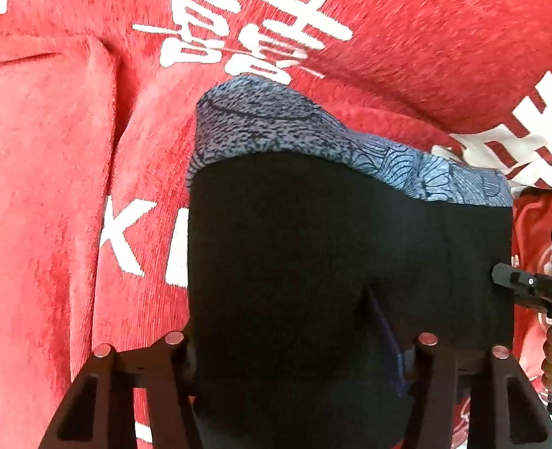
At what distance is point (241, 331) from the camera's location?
0.088 meters

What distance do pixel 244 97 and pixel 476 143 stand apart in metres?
0.328

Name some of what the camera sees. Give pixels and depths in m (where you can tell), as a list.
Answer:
- pants (341, 252): 0.108 m
- grey patterned band (299, 127)

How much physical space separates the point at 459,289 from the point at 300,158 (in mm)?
145

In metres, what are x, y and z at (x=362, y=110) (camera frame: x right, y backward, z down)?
(0.079, -0.217, -0.107)

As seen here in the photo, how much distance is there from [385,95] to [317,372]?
9.95 inches

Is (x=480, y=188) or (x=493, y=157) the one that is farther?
(x=493, y=157)

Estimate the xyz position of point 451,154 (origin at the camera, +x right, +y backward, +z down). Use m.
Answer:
(0.238, -0.285, -0.095)

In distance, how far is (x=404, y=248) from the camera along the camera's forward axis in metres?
0.133

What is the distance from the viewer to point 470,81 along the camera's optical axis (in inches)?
6.65

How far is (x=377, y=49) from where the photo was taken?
165 millimetres

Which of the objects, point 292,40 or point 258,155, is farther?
point 292,40

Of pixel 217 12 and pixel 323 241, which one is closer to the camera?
pixel 323 241

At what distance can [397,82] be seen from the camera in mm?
196

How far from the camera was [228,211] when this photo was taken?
0.101 metres

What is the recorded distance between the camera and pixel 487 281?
155 mm

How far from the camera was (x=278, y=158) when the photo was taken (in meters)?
0.108

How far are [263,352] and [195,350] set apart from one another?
25 millimetres
